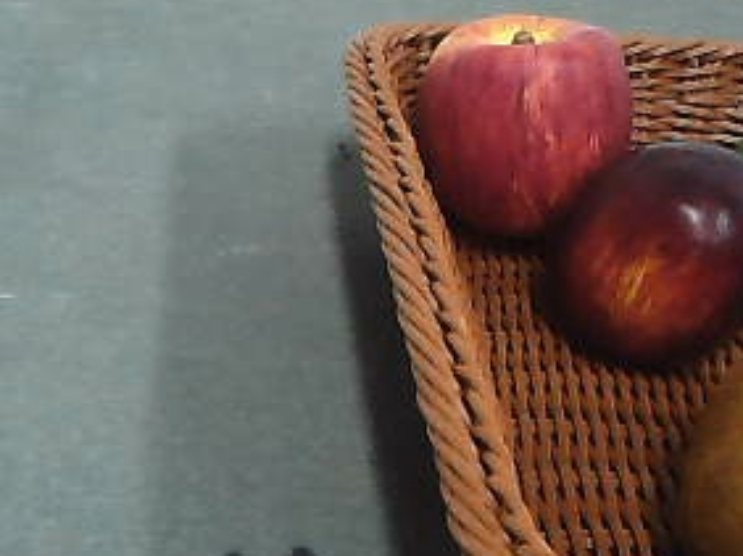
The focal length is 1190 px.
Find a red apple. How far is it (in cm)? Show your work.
Pixel: (522, 111)
Edge pixels: (524, 14), (524, 235)
Apparent size = 235 - 14 = 221 px
Actual size ~ 7.3 cm
Depth = focal length * actual size / apparent size = 1190 * 7.3 / 221 = 39.3 cm
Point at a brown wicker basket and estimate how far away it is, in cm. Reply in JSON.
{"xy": [557, 444], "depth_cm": 31.9}
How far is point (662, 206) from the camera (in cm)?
32.7
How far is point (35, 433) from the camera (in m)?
0.32
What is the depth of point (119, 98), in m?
0.50
